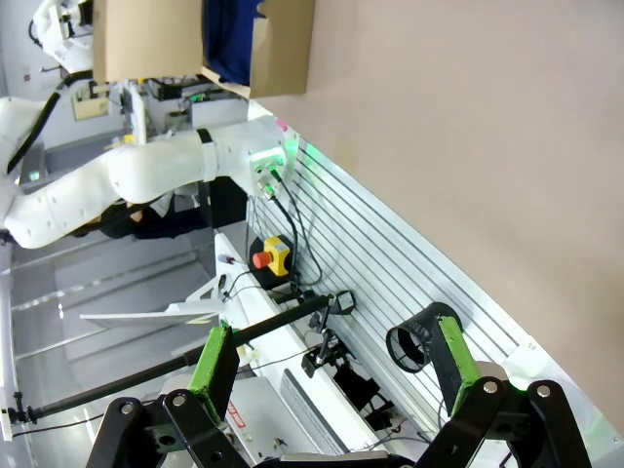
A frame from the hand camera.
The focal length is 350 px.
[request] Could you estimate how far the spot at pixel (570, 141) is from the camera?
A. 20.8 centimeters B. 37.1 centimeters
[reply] A
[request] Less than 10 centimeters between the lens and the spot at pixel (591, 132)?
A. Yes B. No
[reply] B
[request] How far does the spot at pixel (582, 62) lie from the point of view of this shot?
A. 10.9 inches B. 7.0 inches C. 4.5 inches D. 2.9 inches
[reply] B
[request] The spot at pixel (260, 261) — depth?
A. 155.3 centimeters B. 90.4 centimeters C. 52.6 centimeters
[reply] B
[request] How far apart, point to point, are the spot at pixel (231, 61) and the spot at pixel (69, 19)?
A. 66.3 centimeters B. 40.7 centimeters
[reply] B
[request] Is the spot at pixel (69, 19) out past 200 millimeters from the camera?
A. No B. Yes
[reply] B
